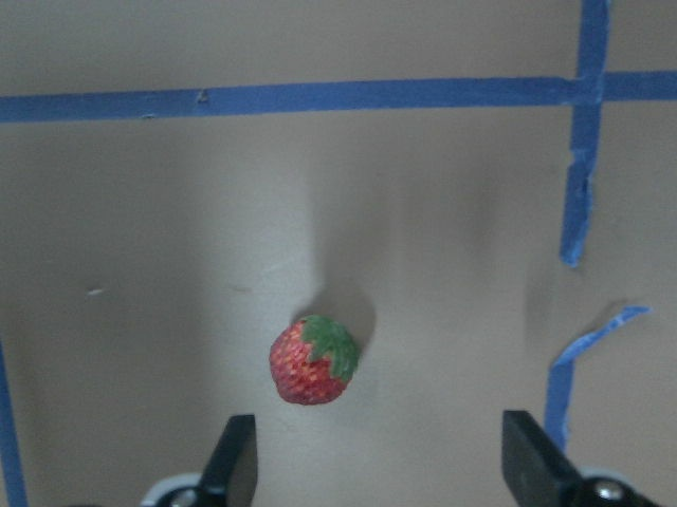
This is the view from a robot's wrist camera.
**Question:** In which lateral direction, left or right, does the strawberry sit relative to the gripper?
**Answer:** left

